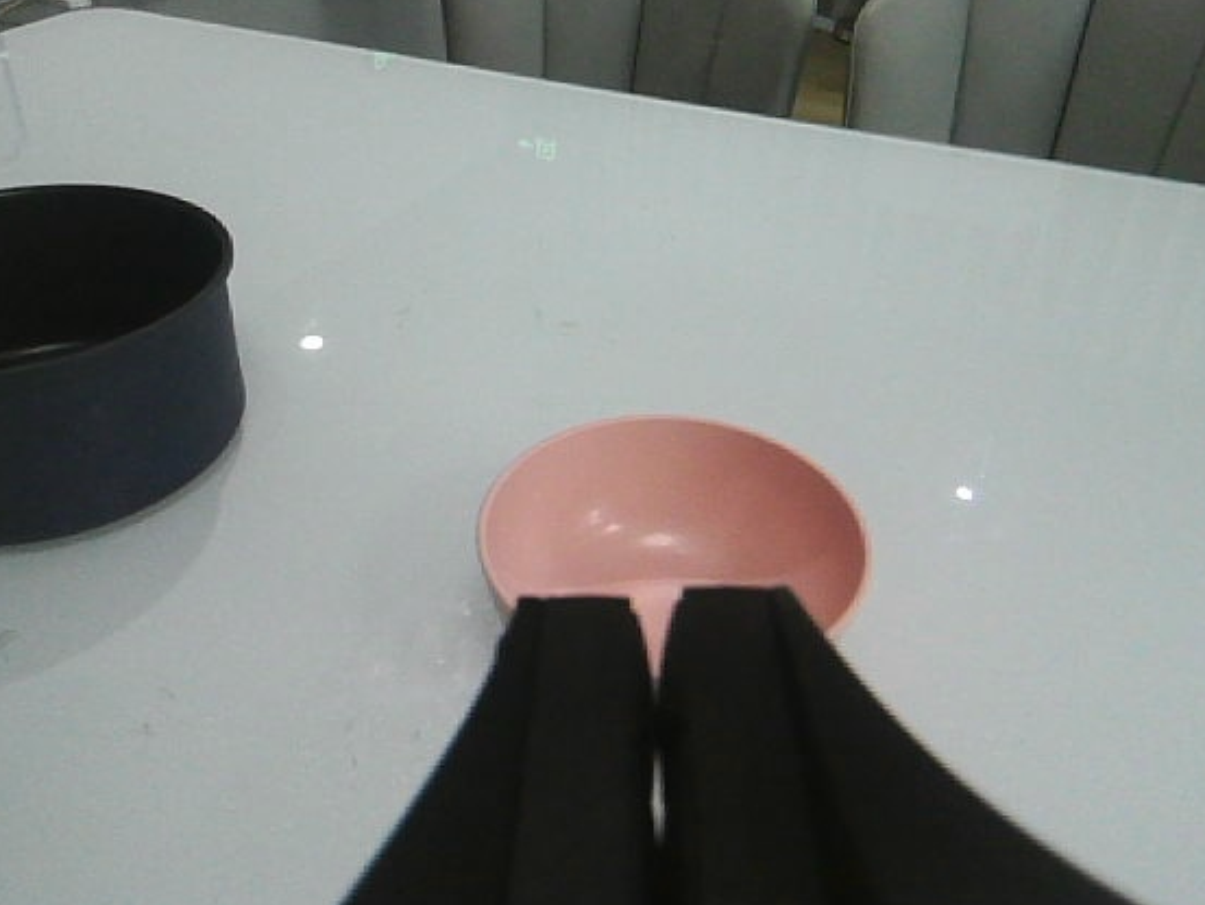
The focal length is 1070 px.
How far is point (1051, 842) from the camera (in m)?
0.340
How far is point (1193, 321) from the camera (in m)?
0.635
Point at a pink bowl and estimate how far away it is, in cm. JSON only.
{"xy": [643, 509], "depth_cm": 41.6}
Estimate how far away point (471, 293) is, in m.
0.623
